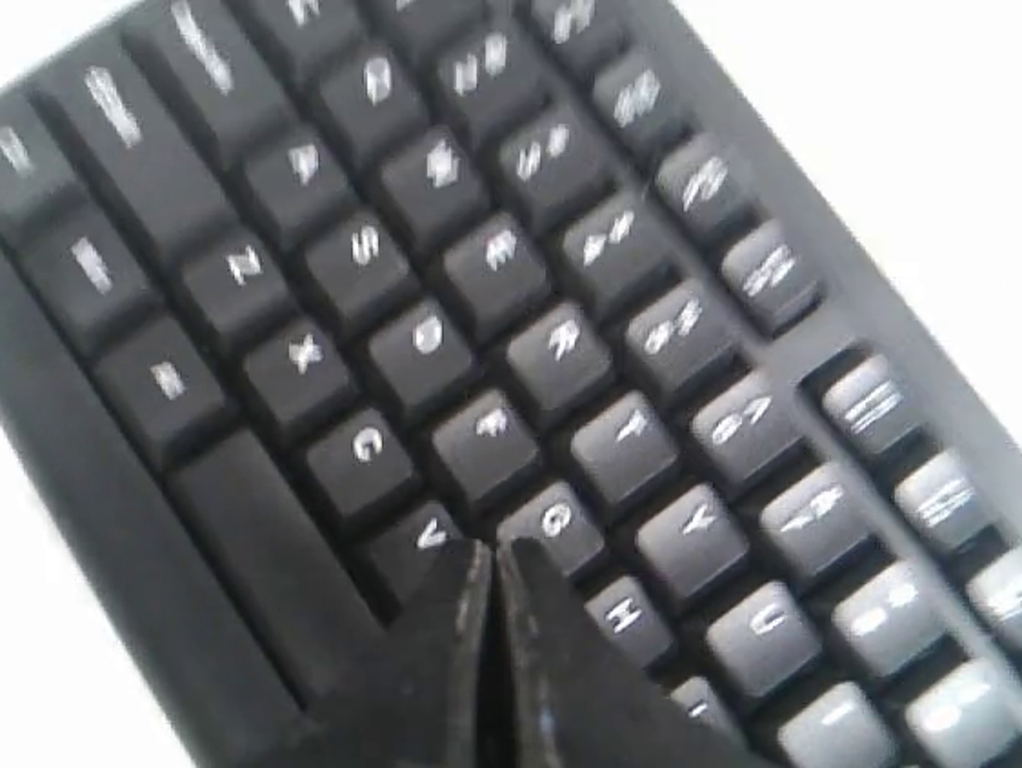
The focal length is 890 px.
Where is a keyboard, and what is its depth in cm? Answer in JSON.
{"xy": [322, 290], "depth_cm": 15.5}
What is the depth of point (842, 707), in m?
0.145
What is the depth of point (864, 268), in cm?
15.9
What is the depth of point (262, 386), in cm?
15.2
